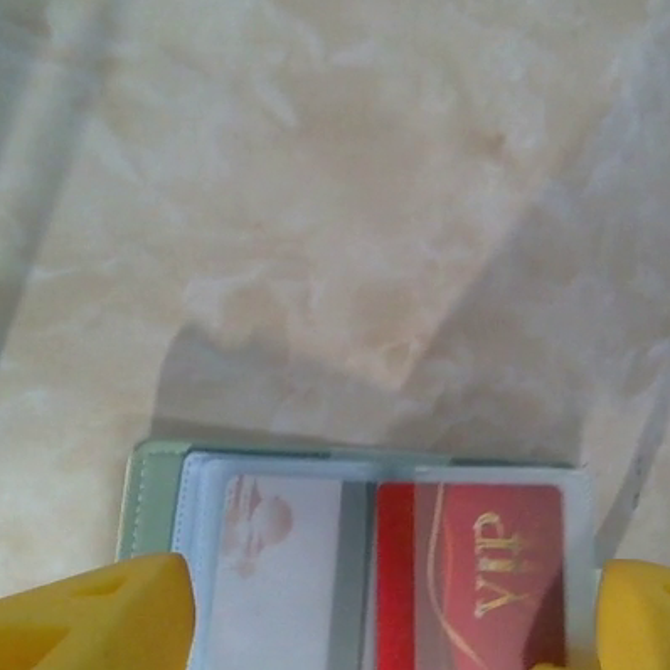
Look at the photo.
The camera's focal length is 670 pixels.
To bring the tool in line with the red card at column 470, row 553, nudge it right.
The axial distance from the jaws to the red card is 3.2 inches.
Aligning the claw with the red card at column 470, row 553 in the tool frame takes 0.9 inches right and 2.7 inches down.
